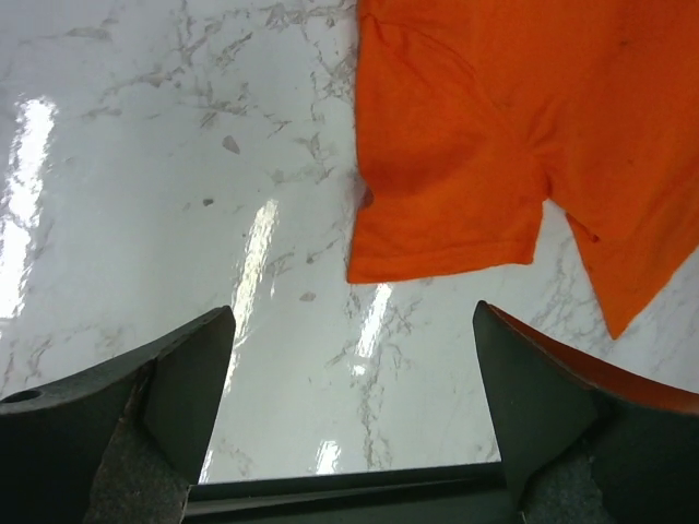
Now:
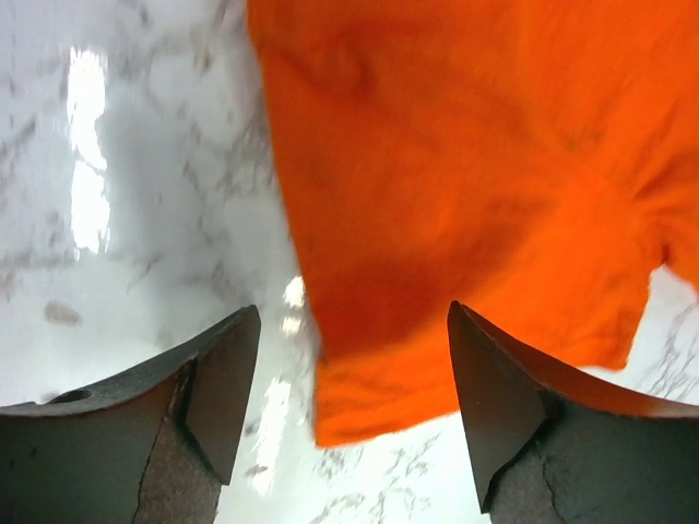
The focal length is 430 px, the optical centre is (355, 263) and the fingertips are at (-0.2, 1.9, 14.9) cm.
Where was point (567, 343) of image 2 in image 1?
[498, 240]
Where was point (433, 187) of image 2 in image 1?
[428, 114]
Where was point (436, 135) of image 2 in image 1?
[432, 85]
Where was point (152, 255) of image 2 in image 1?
[285, 121]
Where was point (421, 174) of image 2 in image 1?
[422, 106]
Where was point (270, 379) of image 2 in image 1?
[328, 222]
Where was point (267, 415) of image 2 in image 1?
[321, 251]
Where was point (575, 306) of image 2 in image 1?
[501, 213]
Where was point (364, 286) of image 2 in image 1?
[388, 166]
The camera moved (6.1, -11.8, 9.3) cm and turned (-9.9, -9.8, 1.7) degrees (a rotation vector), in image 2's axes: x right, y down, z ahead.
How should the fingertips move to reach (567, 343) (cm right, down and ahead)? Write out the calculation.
Match in image 1: (498, 240)
Lens distortion: small
With the camera's turn undone = (498, 240) rotated by (9.9, 9.8, -1.7) degrees = (589, 153)
Parallax in y = 153 - 343 = -190 px
Pixels from centre = 153 - 263 = -110 px
Depth = (focal length * move down - pixels from centre * move ahead) / parallax = (430 * (-11.8) - (-110) * 9.3) / (-190) = (-5074 - (-1023)) / (-190) = -4051 / (-190) = 21.3 cm
Right of the camera = (x - centre x) * depth / focal length = (567 - 355) * 21.3 / 430 = 10.5 cm
Down from the camera = (y - centre y) * depth / focal length = (343 - 263) * 21.3 / 430 = 4.0 cm
From the fingertips = (right, down, depth) - fingertips = (10.5, 4.0, 21.3) - (-0.2, 1.9, 14.9) = (10.7, 2.1, 6.4) cm
If I closed now, would that point be between the fingertips? no
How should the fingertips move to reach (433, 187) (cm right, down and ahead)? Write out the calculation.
Match in image 1: (428, 114)
Lens distortion: small
With the camera's turn undone = (428, 114) rotated by (9.9, 9.8, -1.7) degrees = (510, 11)
Parallax in y = 11 - 187 = -176 px
Pixels from centre = 11 - 263 = -252 px
Depth = (focal length * move down - pixels from centre * move ahead) / parallax = (430 * (-11.8) - (-252) * 9.3) / (-176) = (-5074 - (-2343.6)) / (-176) = -2730.4 / (-176) = 15.5 cm
Right of the camera = (x - centre x) * depth / focal length = (433 - 355) * 15.5 / 430 = 2.8 cm
Down from the camera = (y - centre y) * depth / focal length = (187 - 263) * 15.5 / 430 = -2.7 cm
From the fingertips = (right, down, depth) - fingertips = (2.8, -2.7, 15.5) - (-0.2, 1.9, 14.9) = (3.0, -4.6, 0.6) cm
If I closed now, would that point be between the fingertips? no
